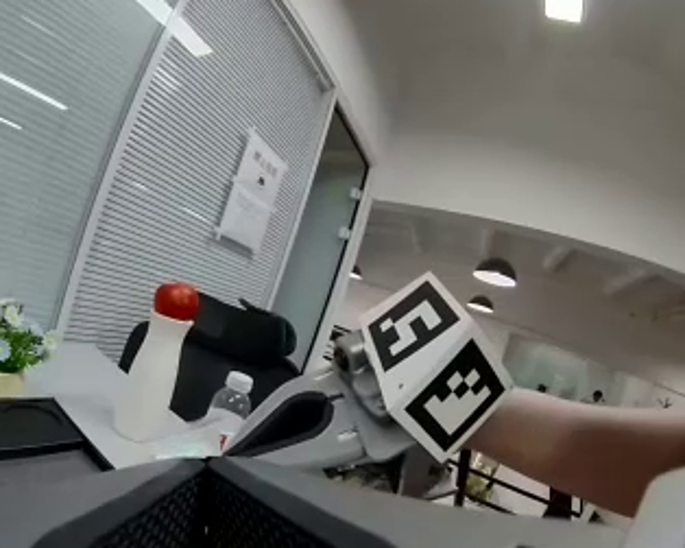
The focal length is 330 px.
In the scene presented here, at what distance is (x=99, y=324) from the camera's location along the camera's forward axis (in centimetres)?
82.1

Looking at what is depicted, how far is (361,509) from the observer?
7.2cm

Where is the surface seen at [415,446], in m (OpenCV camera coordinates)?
(0.050, 0.103, 0.199)

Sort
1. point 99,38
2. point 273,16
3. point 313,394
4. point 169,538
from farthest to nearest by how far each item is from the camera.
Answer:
point 273,16, point 99,38, point 313,394, point 169,538

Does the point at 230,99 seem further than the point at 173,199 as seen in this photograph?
Yes

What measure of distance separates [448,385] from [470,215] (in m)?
2.697

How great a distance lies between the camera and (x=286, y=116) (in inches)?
61.37

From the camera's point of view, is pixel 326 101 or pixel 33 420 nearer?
pixel 33 420

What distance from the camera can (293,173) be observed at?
5.576 ft

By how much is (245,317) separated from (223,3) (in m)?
1.196

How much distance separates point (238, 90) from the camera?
121.3 cm

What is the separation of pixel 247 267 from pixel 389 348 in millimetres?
1381

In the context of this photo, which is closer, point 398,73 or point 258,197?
point 258,197

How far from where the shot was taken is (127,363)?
2.498ft

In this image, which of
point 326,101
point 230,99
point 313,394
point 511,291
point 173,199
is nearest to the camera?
point 313,394

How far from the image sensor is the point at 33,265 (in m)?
0.598

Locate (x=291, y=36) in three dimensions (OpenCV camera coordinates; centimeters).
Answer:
(-16.6, -118.1, 147.0)

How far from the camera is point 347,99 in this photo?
2.087 metres

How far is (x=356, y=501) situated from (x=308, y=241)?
260.7 cm

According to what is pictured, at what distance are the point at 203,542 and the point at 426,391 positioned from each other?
0.132 meters

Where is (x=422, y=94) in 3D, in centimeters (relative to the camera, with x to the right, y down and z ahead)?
(80.9, -160.9, 302.2)

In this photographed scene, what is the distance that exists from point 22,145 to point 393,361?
915 mm

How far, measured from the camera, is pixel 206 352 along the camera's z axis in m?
0.853
